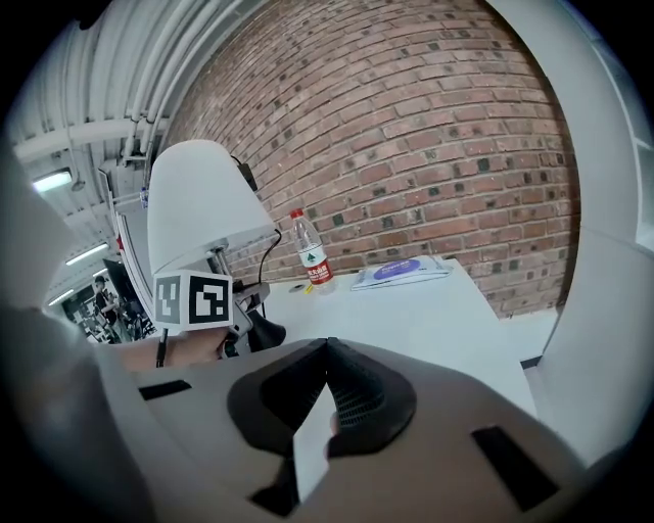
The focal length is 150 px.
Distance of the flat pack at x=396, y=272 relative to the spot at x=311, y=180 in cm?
46.4 centimeters.

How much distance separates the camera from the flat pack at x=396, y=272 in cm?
32.1 centimeters.

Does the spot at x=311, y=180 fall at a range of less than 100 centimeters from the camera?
Yes.

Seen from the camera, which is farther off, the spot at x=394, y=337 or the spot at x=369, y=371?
The spot at x=394, y=337.

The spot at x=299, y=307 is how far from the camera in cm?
37.9 centimeters.

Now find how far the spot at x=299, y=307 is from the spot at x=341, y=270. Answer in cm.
31.3 centimeters.

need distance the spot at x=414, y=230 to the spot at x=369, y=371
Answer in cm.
51.5 centimeters.

